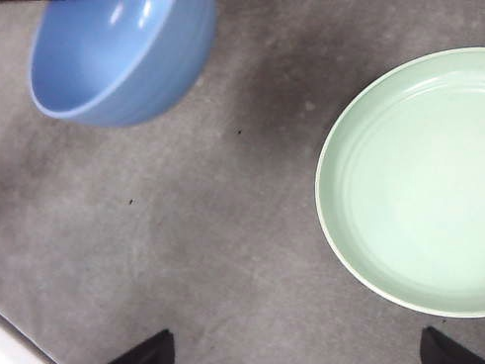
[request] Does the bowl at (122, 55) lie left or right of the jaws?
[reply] left
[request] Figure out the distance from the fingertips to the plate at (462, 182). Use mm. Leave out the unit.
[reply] 242
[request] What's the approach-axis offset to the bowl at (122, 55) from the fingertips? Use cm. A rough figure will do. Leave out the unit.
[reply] 23
